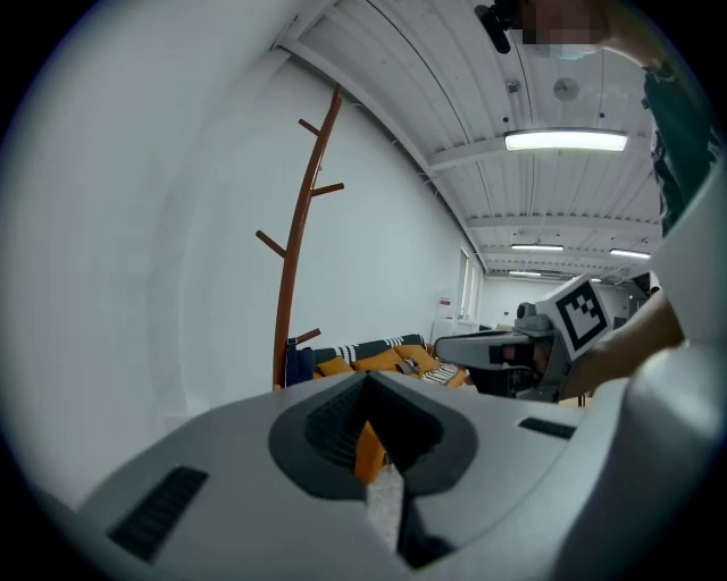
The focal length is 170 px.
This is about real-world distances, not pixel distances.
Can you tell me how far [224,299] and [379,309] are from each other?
111.9 cm

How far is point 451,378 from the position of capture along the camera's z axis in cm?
142.0

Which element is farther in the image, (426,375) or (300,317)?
(426,375)

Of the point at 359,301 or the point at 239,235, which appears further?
the point at 359,301

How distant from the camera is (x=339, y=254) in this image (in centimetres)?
111.4

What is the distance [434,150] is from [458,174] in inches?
18.91

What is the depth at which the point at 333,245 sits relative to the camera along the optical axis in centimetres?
107.7

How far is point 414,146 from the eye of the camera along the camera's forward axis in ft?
4.49

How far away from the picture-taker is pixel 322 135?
0.38m

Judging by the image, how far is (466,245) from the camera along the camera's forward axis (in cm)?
318.5

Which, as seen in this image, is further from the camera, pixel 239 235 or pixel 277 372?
pixel 239 235

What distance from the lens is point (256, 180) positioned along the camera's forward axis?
697mm

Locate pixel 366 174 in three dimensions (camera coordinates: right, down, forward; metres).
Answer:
(0.017, -0.931, 1.206)

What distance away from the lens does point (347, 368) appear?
3.613 ft

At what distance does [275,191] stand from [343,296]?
0.77 m

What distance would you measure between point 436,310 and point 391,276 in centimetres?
119.5

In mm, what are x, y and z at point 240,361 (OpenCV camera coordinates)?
(-640, 364, 738)
